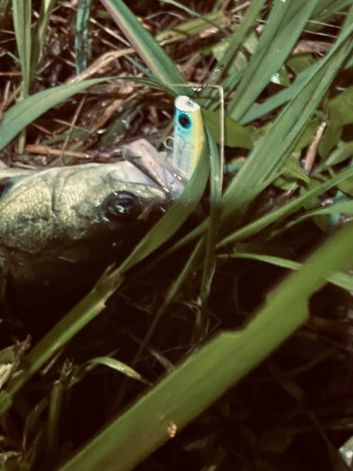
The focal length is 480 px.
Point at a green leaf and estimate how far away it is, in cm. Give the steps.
Position in the image: (191, 27)
Endpoints: (155, 40), (224, 15)
Apparent size = √((224 - 155)² + (40 - 15)²) = 73 px
Real size ≈ 3.7 cm
Distance from the camera = focal length · real size / apparent size = 480 · 3.7 / 73 = 24.3 cm
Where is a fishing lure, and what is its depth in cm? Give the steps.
Position in the image: (187, 136)
Endpoints: (186, 177), (187, 96)
Apparent size = √((187 - 186)² + (177 - 96)²) = 81 px
Real size ≈ 3.5 cm
Distance from the camera = focal length · real size / apparent size = 480 · 3.5 / 81 = 20.7 cm
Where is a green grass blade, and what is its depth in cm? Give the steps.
Position in the image: (211, 233)
Endpoints: (200, 338), (209, 131)
Apparent size = √((209 - 200)² + (338 - 131)²) = 207 px
Real size ≈ 8.5 cm
Distance from the camera = focal length · real size / apparent size = 480 · 8.5 / 207 = 19.7 cm
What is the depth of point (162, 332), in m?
0.214
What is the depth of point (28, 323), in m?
0.199
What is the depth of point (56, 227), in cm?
21.1
